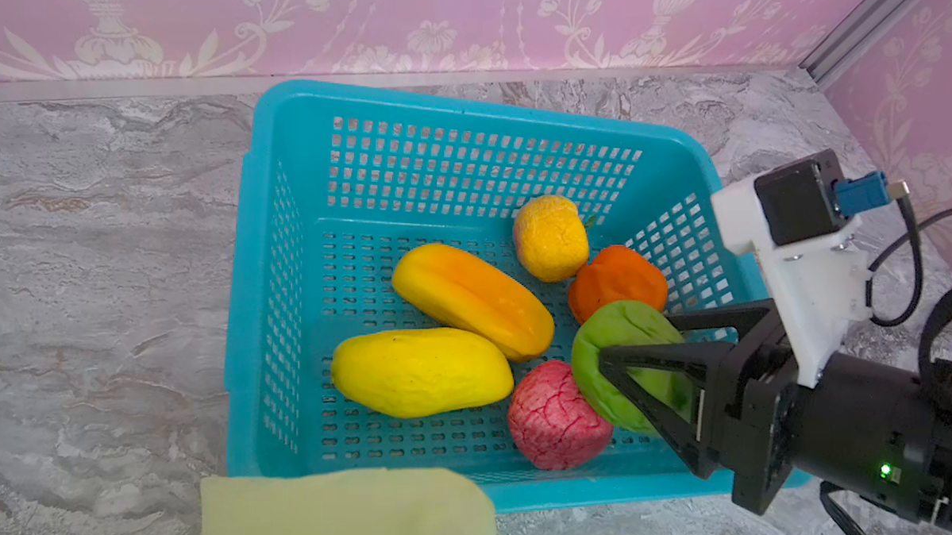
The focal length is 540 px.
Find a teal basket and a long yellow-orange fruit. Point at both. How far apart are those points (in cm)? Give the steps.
Teal basket: pixel (376, 174), depth ≈ 41.6 cm
Long yellow-orange fruit: pixel (450, 282), depth ≈ 39.0 cm
Offset in the image plane ≈ 9.7 cm
Depth offset = 41.6 - 39.0 = 2.6 cm
Total distance = sqrt(offset in the image plane^2 + depth offset^2) = sqrt(9.7^2 + 2.6^2) = 10.0 cm
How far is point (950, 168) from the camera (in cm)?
66.4
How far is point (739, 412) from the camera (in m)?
0.248
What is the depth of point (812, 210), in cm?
22.3
